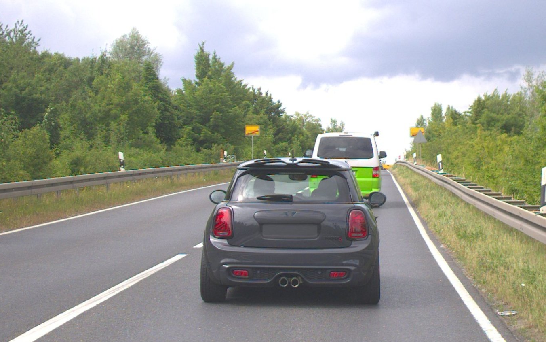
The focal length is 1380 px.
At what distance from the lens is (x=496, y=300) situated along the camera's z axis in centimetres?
1433

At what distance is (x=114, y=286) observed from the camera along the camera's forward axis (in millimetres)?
14986

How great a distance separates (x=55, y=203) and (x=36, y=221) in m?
4.75

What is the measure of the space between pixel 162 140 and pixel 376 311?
54.2 metres

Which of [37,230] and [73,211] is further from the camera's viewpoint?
[73,211]

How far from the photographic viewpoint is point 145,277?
16080 millimetres

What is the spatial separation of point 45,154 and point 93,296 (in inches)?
980

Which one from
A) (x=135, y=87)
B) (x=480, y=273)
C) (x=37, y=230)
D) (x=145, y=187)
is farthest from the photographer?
(x=135, y=87)

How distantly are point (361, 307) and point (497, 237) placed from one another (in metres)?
7.95

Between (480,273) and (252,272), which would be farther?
(480,273)

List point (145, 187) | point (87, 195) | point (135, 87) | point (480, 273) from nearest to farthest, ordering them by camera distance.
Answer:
1. point (480, 273)
2. point (87, 195)
3. point (145, 187)
4. point (135, 87)

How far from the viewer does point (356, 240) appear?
12.3 meters

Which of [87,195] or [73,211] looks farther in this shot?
[87,195]

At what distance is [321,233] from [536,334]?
2.20m

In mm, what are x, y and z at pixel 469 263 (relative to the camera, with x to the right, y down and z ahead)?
(2681, 1258, 18872)

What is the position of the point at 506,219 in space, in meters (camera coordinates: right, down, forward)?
(3.53, 0.72, 20.86)

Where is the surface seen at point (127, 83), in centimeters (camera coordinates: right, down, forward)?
(-647, -385, 6171)

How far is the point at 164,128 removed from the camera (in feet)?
221

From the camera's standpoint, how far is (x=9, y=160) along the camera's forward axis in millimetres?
35848

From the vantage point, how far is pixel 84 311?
41.6ft

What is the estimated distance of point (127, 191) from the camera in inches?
1546

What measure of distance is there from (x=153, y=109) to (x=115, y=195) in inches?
1065

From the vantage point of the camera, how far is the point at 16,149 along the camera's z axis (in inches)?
1468
